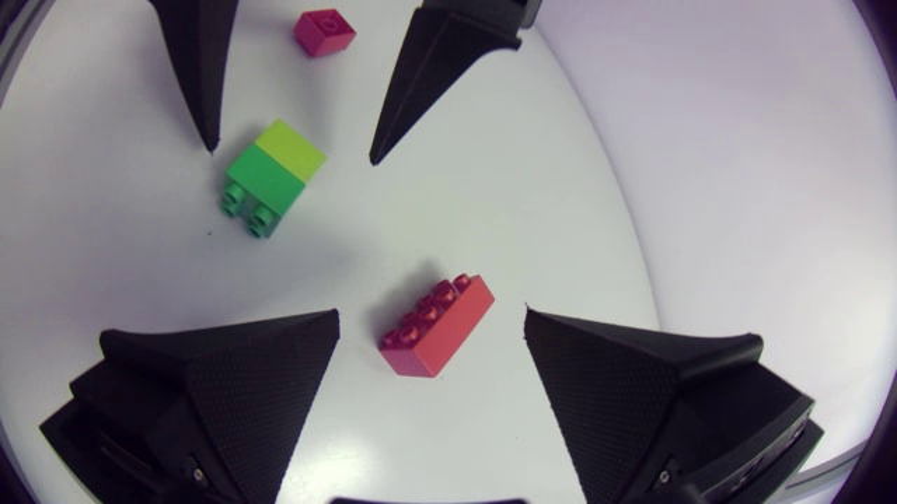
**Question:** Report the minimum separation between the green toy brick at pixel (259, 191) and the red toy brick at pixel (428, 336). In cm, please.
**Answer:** 7

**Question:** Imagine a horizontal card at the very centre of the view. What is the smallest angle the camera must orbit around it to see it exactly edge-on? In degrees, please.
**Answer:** 45

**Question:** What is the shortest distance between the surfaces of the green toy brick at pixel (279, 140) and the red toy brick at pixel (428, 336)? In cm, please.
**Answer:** 8

